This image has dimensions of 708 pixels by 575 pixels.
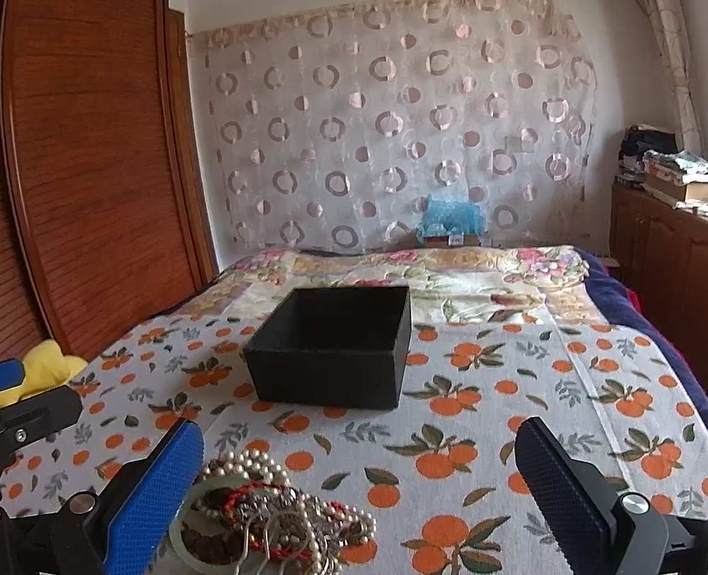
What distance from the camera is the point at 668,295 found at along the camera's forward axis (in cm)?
129.2

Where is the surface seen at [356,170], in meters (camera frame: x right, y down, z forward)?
(0.011, -0.669, 2.129)

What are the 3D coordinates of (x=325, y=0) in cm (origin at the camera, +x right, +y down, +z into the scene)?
(-17.2, -168.7, 178.1)

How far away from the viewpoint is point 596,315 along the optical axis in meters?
0.94

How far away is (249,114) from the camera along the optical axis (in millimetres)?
2104

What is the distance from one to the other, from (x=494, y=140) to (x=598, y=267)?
1.01m

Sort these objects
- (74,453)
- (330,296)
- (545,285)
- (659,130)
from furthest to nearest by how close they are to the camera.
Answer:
(659,130)
(545,285)
(330,296)
(74,453)

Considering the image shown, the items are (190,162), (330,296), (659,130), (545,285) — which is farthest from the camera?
(190,162)

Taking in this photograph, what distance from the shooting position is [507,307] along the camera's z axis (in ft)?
3.45

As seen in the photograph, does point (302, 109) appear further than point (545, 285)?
Yes

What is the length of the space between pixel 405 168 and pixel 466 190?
367mm

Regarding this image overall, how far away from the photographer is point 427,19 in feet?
5.62

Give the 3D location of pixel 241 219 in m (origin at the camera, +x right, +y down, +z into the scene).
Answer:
(-0.720, -0.444, 2.373)

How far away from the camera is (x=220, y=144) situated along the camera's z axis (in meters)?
2.21

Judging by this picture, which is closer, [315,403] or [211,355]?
[315,403]

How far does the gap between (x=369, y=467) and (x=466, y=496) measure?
72mm

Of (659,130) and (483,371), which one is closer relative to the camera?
(483,371)

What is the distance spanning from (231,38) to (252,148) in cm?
76.4

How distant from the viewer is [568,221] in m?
1.94

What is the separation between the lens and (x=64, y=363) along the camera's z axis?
58.6 cm

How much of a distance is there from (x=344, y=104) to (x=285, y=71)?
1.364 ft

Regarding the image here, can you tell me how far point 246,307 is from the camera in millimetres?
1199

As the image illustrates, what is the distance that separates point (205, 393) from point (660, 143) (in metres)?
2.23
